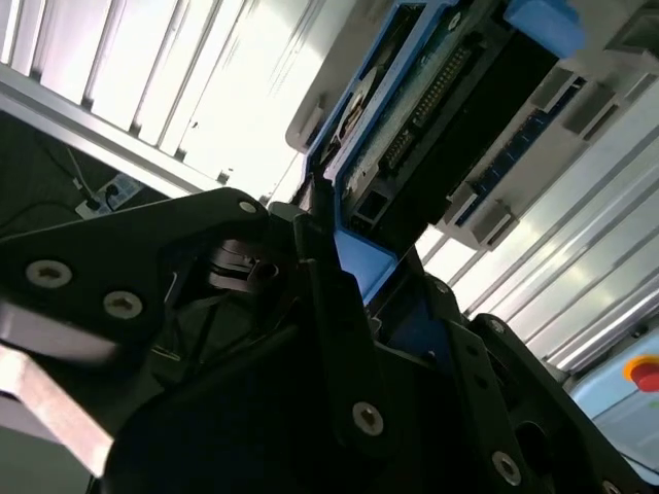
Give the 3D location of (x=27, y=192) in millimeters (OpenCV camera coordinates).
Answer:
(-941, -164, 1265)

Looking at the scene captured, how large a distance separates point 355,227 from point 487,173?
0.252m

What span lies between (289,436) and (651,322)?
0.490 m

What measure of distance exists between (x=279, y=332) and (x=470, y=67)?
7.7 cm

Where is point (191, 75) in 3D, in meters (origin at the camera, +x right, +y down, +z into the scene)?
(-0.105, -0.130, 0.312)

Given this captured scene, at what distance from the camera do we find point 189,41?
300mm

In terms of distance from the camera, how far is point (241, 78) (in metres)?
0.313

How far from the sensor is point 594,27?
0.925 feet

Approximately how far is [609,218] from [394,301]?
0.333m

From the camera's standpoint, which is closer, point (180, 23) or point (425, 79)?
point (425, 79)

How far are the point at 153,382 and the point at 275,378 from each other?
0.066 feet

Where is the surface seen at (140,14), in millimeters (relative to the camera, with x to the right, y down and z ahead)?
(-135, -166, 291)

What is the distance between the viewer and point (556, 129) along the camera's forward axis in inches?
12.57

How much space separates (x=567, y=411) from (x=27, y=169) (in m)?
1.514

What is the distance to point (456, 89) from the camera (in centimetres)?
10.1

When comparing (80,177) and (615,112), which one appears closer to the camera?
(615,112)

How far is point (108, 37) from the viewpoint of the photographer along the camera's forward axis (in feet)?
0.980

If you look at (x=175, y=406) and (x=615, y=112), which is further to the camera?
(x=615, y=112)

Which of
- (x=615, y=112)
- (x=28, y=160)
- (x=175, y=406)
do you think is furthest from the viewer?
(x=28, y=160)

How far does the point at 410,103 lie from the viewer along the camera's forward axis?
0.113 metres

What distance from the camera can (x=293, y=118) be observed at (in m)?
0.323

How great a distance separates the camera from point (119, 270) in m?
0.071

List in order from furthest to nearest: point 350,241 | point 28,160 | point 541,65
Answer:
point 28,160 → point 350,241 → point 541,65
